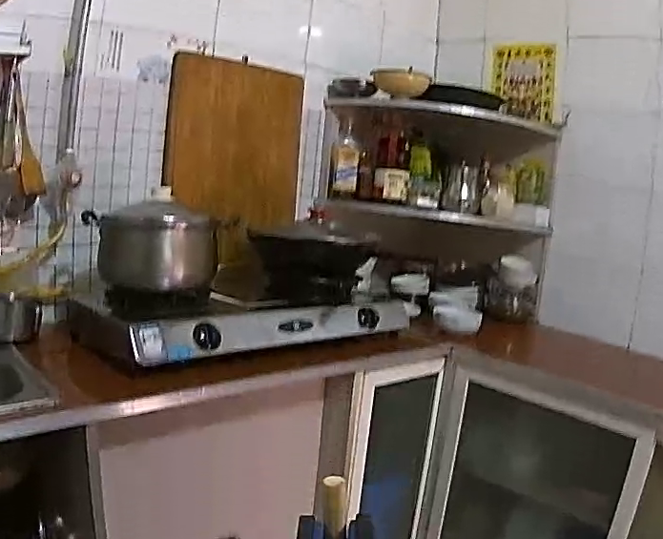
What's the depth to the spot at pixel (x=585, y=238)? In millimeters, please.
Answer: The spot at pixel (x=585, y=238) sits about 1747 millimeters away.
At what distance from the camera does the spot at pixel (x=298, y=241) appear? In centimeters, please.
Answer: Looks like 132.1 centimeters.
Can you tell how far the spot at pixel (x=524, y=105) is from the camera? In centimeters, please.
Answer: It's roughly 189.2 centimeters from the lens.
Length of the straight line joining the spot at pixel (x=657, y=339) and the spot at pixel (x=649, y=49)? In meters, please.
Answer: Estimated: 0.905 meters.
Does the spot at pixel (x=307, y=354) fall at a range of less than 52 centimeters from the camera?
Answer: no
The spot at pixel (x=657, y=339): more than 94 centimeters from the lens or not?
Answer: yes
